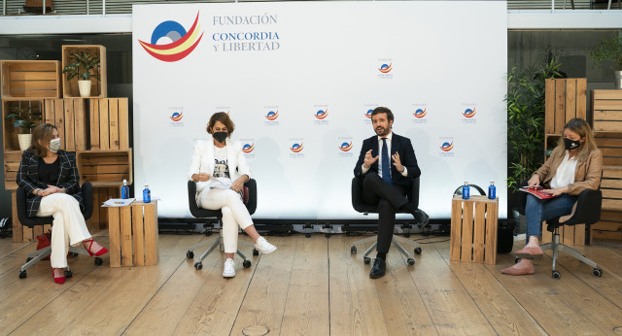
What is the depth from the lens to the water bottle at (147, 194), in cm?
466.8
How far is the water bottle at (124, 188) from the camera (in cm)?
489.8
